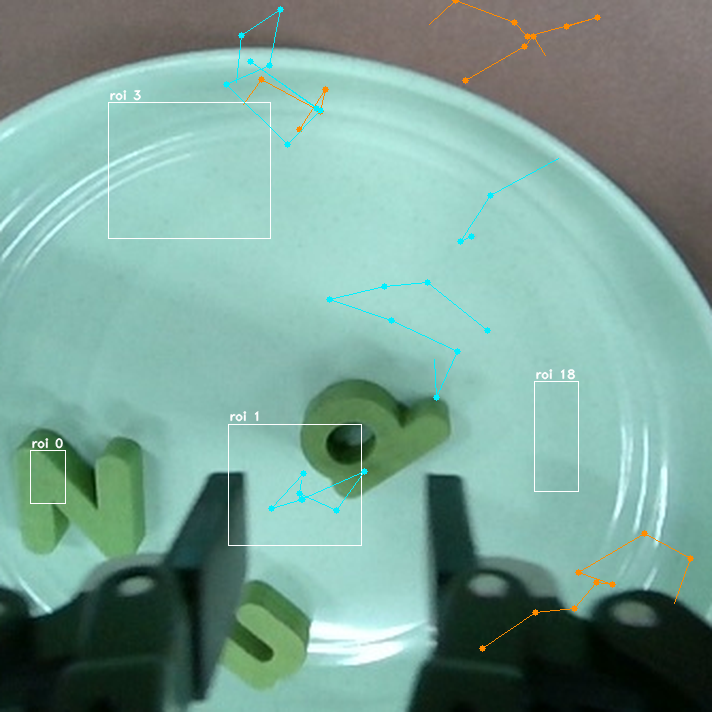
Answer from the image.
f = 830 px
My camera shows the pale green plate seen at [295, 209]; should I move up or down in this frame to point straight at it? Up
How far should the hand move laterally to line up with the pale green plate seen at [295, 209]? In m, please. 0.009 m to the left
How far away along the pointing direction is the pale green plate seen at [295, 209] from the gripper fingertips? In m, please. 0.023 m
